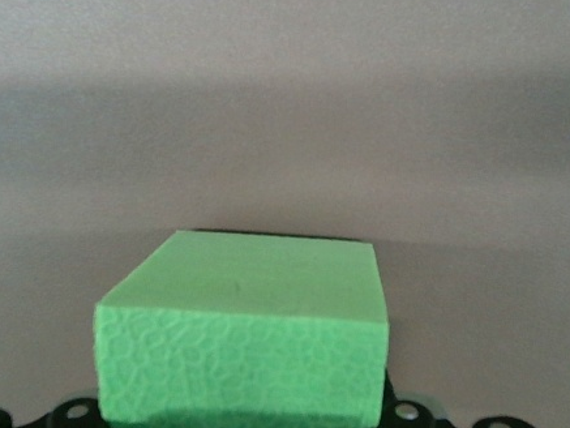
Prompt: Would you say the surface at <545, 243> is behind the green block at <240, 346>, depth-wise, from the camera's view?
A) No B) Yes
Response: B

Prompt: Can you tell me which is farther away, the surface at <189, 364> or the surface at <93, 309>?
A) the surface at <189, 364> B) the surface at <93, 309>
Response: B

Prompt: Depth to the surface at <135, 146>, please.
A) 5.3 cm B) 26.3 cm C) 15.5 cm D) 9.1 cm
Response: C

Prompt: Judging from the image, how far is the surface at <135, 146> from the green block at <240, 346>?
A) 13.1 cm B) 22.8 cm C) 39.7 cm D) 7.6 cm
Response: D

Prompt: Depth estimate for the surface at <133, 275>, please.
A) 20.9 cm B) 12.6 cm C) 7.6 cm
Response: B

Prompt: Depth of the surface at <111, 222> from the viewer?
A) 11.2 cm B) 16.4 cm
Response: B

